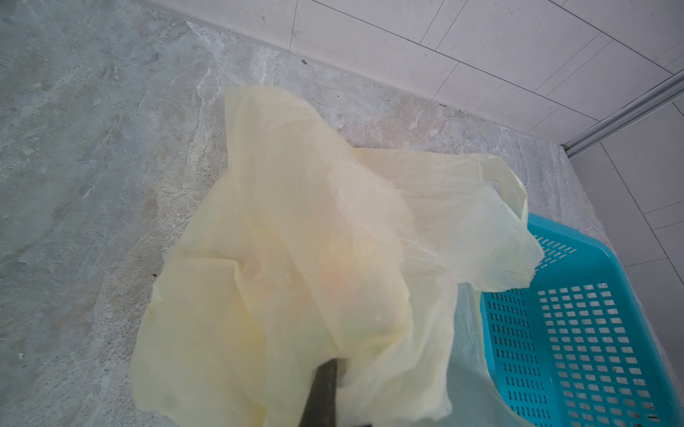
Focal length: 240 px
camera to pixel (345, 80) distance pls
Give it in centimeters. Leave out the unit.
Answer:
43.9
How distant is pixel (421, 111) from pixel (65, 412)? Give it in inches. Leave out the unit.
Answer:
23.5
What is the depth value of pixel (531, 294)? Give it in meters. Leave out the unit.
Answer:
0.417
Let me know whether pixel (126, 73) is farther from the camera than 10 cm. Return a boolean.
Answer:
True
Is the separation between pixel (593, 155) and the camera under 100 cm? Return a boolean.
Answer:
True
